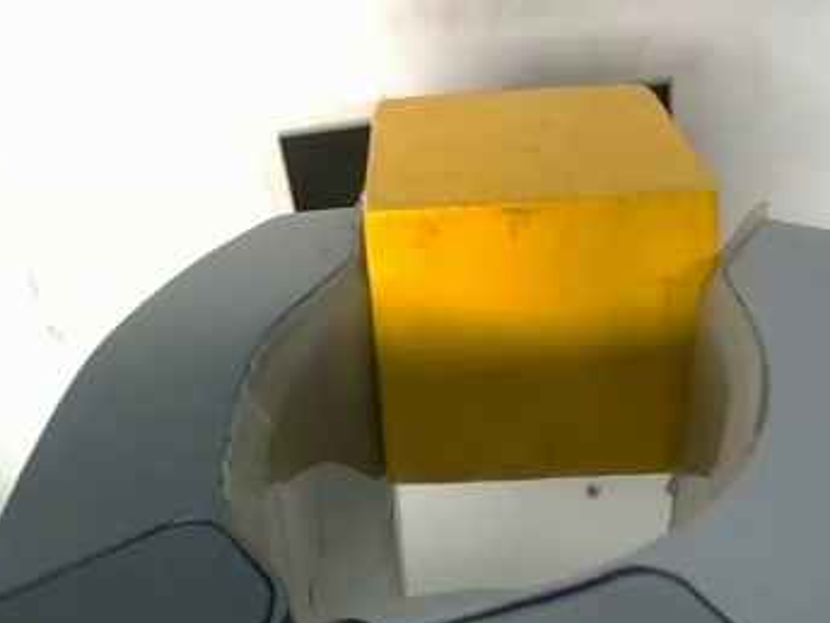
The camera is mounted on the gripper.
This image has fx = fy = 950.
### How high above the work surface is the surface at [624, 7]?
about 0.000m

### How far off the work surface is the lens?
about 0.225m

